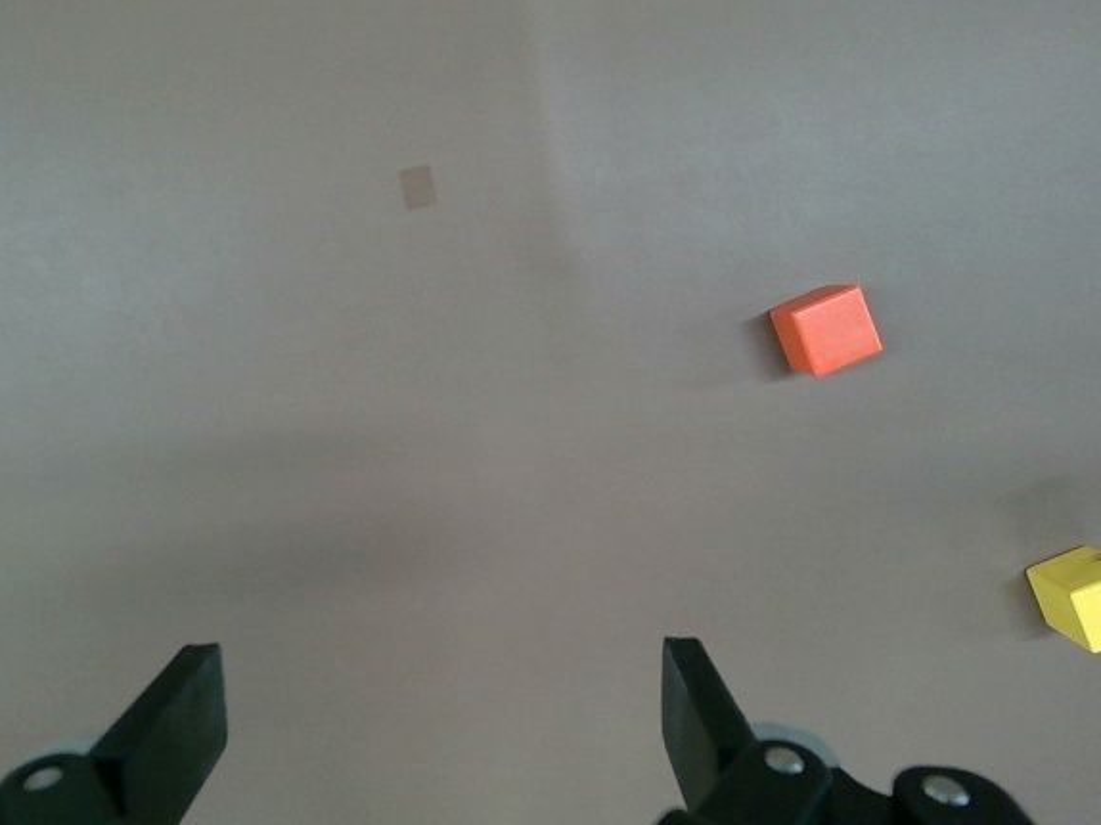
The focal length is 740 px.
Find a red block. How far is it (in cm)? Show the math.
Pixel: (826, 328)
Endpoints: (812, 293), (841, 368)
Size in the image = √((841 − 812)² + (368 − 293)²) = 80 px
Physical size ≈ 5.6 cm
Depth = focal length × physical size / size in the image = 740 × 5.6 / 80 = 51.8 cm
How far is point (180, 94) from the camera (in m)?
0.54
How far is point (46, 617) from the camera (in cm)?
58.7
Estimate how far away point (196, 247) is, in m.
0.55
